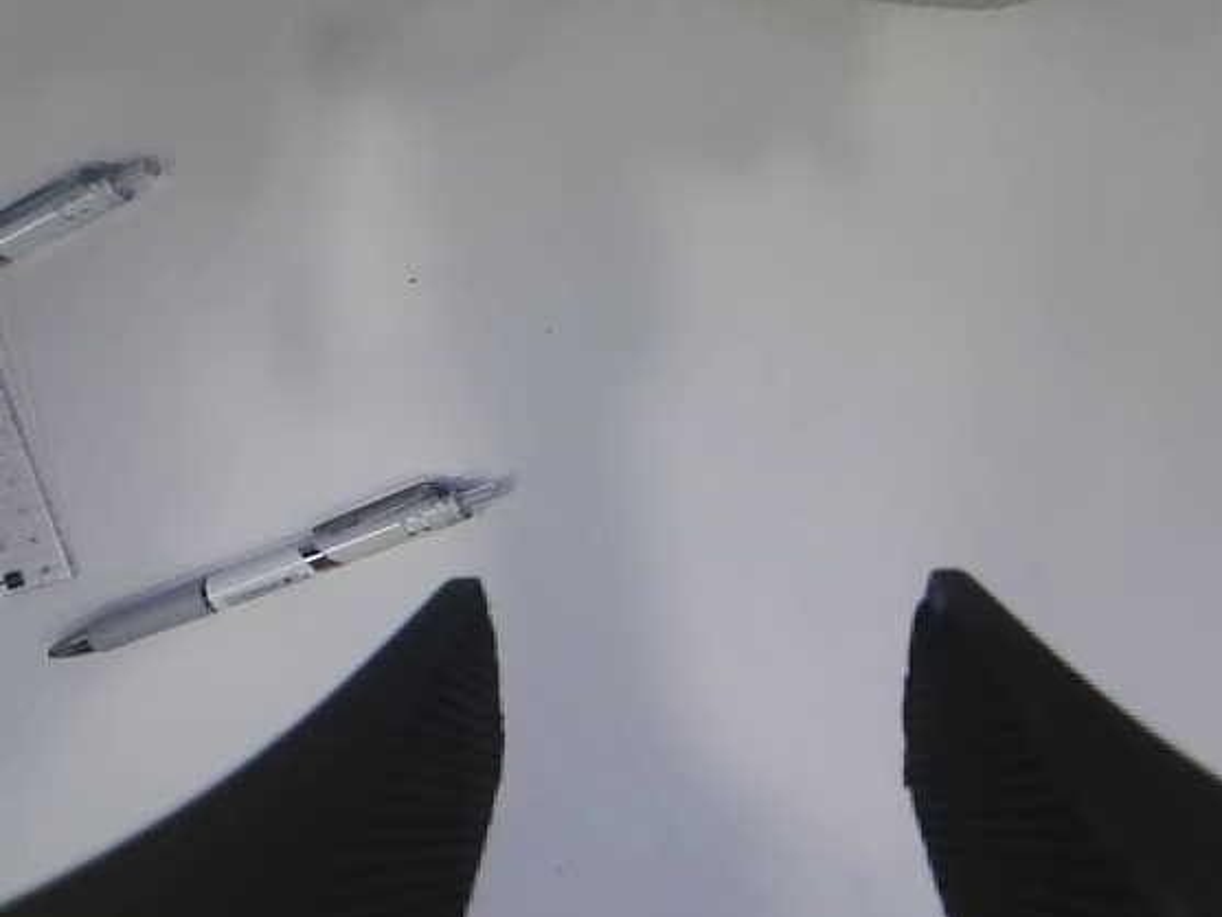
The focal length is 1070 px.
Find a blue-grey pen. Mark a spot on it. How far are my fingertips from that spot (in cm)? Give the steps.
Where the fingertips would meet: pixel (696, 604), depth: about 12.1 cm
Blue-grey pen: pixel (426, 507), depth: about 33.7 cm
Forward = object depth - fingertip depth = 33.7 - 12.1 = 21.6 cm
Right of the fingertips: about -8.6 cm
Down from the fingertips: about 1.5 cm
Total distance = sqrt(forward^2 + right^2 + down^2) = sqrt(21.6^2 + (-8.6)^2 + 1.5^2) = 23.3 cm
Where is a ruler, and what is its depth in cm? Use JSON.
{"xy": [36, 562], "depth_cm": 34.7}
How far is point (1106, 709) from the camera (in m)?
0.089
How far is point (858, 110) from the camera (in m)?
0.341
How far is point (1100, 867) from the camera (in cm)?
6.9
